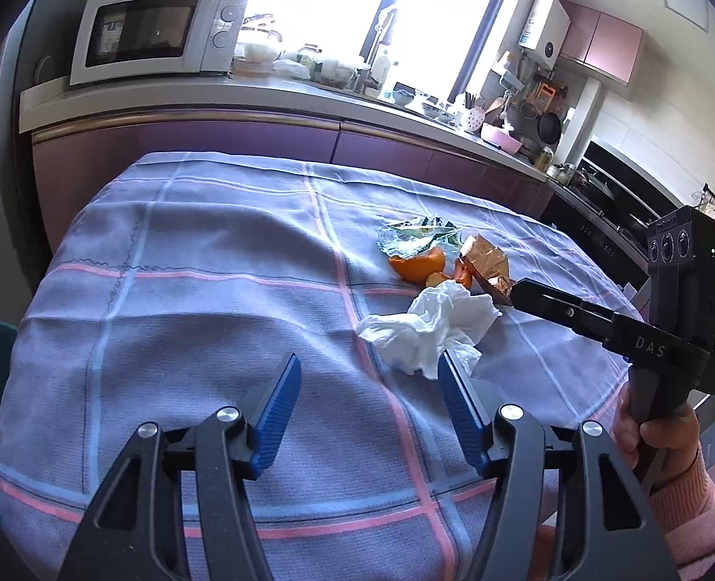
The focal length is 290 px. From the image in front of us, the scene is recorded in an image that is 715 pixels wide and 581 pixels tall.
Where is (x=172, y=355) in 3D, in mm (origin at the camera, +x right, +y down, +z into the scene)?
(-98, 35, 129)

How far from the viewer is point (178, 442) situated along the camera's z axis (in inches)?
2.66

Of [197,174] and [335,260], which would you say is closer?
[335,260]

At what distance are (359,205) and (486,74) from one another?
1680mm

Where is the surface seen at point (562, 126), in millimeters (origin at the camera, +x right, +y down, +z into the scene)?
(1514, -1209, 1508)

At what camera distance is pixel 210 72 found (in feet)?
1.656

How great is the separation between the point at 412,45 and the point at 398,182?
1318 millimetres

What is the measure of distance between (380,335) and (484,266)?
0.147 meters

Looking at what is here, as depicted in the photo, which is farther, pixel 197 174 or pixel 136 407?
pixel 197 174

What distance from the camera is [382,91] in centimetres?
107.2

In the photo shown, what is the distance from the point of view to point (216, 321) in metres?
0.150

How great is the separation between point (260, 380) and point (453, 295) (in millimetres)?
145

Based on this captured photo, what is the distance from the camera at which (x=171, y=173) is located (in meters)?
0.258

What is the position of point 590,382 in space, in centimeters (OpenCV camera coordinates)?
(24.3, 10.0, 22.2)

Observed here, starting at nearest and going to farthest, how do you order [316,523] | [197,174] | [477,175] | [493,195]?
[316,523]
[197,174]
[477,175]
[493,195]

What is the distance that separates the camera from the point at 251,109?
1.554 ft

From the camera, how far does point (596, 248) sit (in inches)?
46.17

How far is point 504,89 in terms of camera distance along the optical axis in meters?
1.320

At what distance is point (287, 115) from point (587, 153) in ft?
6.521

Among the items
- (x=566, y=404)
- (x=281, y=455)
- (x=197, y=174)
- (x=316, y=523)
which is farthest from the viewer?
(x=197, y=174)

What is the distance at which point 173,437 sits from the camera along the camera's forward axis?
0.233 ft

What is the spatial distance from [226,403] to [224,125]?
0.543 metres

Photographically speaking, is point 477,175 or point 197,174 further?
point 477,175
